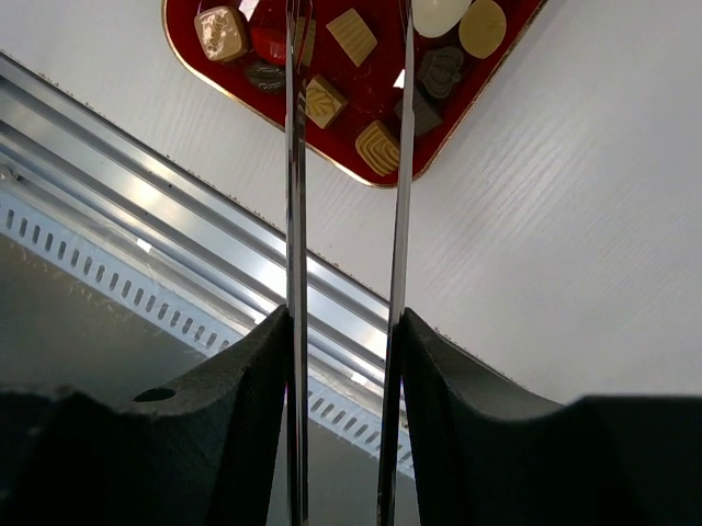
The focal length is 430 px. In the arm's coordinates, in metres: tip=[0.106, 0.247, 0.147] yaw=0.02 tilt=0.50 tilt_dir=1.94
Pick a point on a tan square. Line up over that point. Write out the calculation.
Tan square: pixel (347, 27)
Spot straight below the gripper: (387, 208)
Offset right in the picture ≈ -0.022 m
Offset up in the picture ≈ 0.100 m
Picture right, in the arm's axes = (cos(yaw), sin(yaw)) = (cos(0.02), sin(0.02)) = (1.000, 0.020)
Picture up, in the arm's axes = (-sin(yaw), cos(yaw)) = (-0.020, 1.000)
Move = offset right × picture right + offset up × picture up = -0.022 × (1.000, 0.020) + 0.100 × (-0.020, 1.000) = (-0.024, 0.100) m
Goal = tip + move = (0.106, 0.247) + (-0.024, 0.100) = (0.082, 0.347) m
Length of the move = √((-0.024)² + 0.100²) = 0.103 m
Lined up to begin with (within 0.02 m)? 0.103 ≥ 0.02, so no
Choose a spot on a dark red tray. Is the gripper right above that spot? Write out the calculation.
Dark red tray: pixel (366, 84)
Spot straight below the gripper: (387, 208)
Offset right in the picture ≈ -0.014 m
Offset up in the picture ≈ 0.073 m
Picture right, in the arm's axes = (cos(yaw), sin(yaw)) = (cos(0.02), sin(0.02)) = (1.000, 0.020)
Picture up, in the arm's axes = (-sin(yaw), cos(yaw)) = (-0.020, 1.000)
Move = offset right × picture right + offset up × picture up = -0.014 × (1.000, 0.020) + 0.073 × (-0.020, 1.000) = (-0.015, 0.073) m
Goal = tip + move = (0.106, 0.247) + (-0.015, 0.073) = (0.091, 0.320) m
Length of the move = √((-0.015)² + 0.073²) = 0.075 m
Lined up (within 0.02 m)? 0.075 ≥ 0.02, so no
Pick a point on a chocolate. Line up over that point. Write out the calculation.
Chocolate: pixel (440, 70)
Spot straight below the gripper: (387, 208)
Offset right in the picture ≈ 0.026 m
Offset up in the picture ≈ 0.081 m
Picture right, in the arm's axes = (cos(yaw), sin(yaw)) = (cos(0.02), sin(0.02)) = (1.000, 0.020)
Picture up, in the arm's axes = (-sin(yaw), cos(yaw)) = (-0.020, 1.000)
Move = offset right × picture right + offset up × picture up = 0.026 × (1.000, 0.020) + 0.081 × (-0.020, 1.000) = (0.024, 0.082) m
Goal = tip + move = (0.106, 0.247) + (0.024, 0.082) = (0.130, 0.329) m
Length of the move = √(0.024² + 0.082²) = 0.085 m
Lined up to begin with (within 0.02 m)? 0.085 ≥ 0.02, so no
